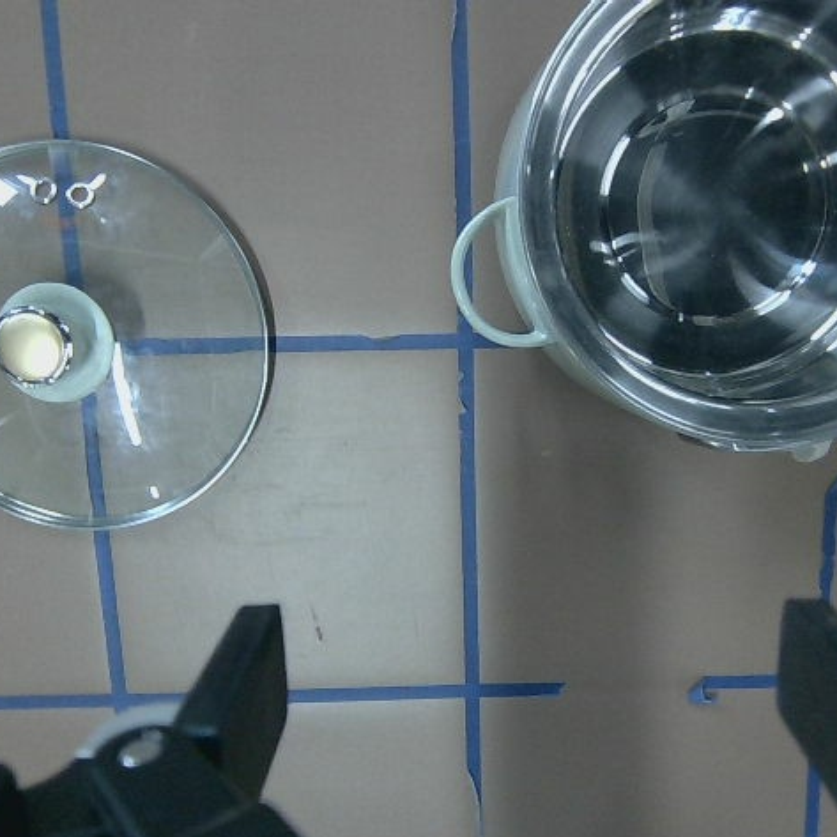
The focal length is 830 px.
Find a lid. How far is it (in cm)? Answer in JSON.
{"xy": [80, 314], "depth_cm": 46.8}
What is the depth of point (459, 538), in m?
0.542
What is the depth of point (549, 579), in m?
0.548
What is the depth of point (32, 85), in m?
0.486
